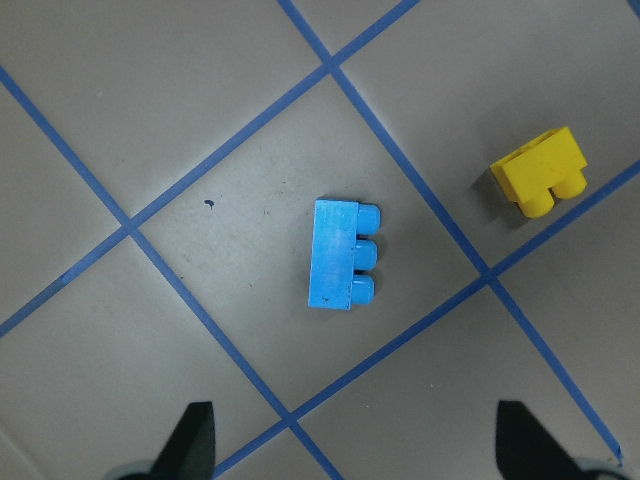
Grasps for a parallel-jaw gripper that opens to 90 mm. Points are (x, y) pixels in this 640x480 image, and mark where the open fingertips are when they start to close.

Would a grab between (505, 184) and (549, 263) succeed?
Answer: No

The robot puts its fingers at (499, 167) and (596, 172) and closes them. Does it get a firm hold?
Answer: No

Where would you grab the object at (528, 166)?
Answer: [[517, 138], [555, 212]]

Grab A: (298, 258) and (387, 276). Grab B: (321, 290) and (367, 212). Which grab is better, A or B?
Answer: A

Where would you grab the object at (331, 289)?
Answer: [[301, 248], [386, 255]]

